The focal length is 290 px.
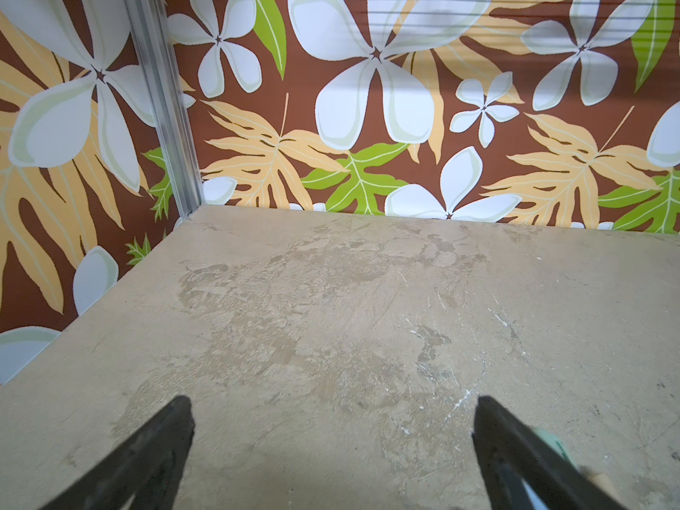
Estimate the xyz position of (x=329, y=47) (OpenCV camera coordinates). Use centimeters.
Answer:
(-1.5, -27.7, 40.6)

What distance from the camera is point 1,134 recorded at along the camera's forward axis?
24.5 centimetres

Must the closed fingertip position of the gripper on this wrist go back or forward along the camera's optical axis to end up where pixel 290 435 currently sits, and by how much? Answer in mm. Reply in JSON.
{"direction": "forward", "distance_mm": 108}

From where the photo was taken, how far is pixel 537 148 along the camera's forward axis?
454 millimetres

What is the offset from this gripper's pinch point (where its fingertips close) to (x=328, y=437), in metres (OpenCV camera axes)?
(-0.005, 0.071, 0.108)

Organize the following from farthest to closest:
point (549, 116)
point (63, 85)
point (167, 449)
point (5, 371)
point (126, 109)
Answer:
point (549, 116) → point (126, 109) → point (63, 85) → point (5, 371) → point (167, 449)

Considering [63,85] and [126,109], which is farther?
[126,109]

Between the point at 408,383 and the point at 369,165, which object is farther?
the point at 369,165

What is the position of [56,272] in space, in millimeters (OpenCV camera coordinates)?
(-309, 18, 303)

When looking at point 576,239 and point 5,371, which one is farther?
point 576,239

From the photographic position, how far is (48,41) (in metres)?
0.28

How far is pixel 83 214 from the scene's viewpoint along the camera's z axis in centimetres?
33.1

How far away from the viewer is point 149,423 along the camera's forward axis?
7.7 centimetres

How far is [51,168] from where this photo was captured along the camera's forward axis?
29.1 centimetres

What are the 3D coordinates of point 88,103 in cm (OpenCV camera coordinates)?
(-29.6, -16.7, 32.6)

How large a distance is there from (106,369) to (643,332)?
1.657 ft

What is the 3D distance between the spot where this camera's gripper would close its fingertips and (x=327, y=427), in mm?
131

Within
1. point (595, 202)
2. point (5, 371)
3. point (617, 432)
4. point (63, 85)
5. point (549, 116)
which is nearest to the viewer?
point (617, 432)

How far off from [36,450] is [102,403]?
0.127 feet

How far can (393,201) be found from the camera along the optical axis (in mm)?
517

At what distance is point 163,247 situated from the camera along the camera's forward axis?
0.39m

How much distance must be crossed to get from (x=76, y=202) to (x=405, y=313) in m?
0.39

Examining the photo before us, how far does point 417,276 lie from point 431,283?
19 mm

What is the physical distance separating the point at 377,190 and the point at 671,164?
1.468ft

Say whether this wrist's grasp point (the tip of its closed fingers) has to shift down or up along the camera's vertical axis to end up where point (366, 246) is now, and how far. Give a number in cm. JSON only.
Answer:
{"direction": "up", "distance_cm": 6.1}

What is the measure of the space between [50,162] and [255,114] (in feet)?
0.87

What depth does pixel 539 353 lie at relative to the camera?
0.27 metres
